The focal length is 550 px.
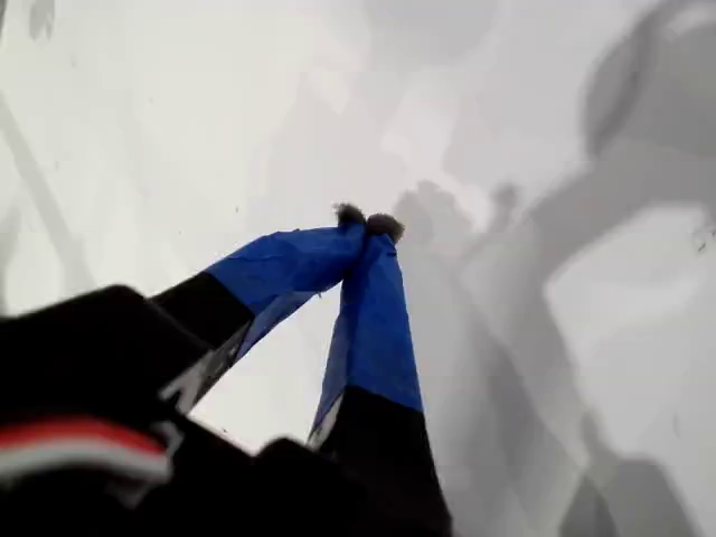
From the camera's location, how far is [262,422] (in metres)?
0.232

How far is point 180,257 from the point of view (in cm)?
25.8

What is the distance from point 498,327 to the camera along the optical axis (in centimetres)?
16.1

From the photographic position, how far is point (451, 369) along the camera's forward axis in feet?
0.568
